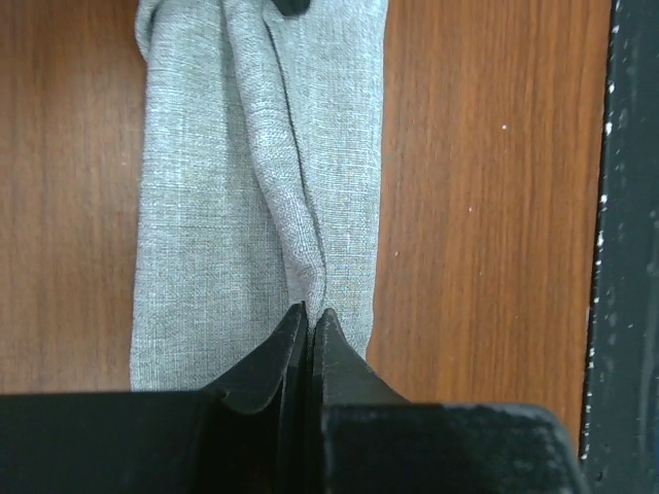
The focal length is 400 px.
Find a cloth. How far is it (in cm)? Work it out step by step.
Location: (259, 201)
Edges: (141, 193), (378, 196)
Apparent span = sqrt((378 - 141)**2 + (196 - 193)**2) = 237 px
Actual span ~ 9.6 cm
Distance = focal length * actual span / apparent span = 400 * 9.6 / 237 = 16.2 cm
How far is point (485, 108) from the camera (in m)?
0.211
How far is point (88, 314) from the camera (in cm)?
15.9
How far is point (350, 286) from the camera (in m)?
0.171
